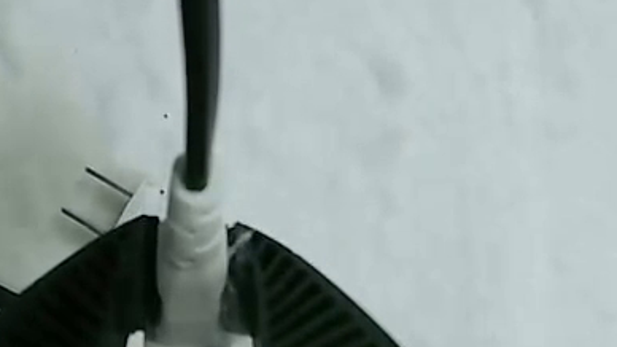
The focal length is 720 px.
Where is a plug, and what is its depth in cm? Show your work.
Location: (183, 309)
Edges: (156, 264), (228, 264)
Size in the image = 228 − 156 = 72 px
Actual size ≈ 1.2 cm
Distance = focal length × actual size ÷ size in the image = 720 × 1.2 ÷ 72 = 12.0 cm
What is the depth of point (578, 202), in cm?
19.2
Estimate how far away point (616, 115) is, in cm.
19.4
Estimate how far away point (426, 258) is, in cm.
19.3
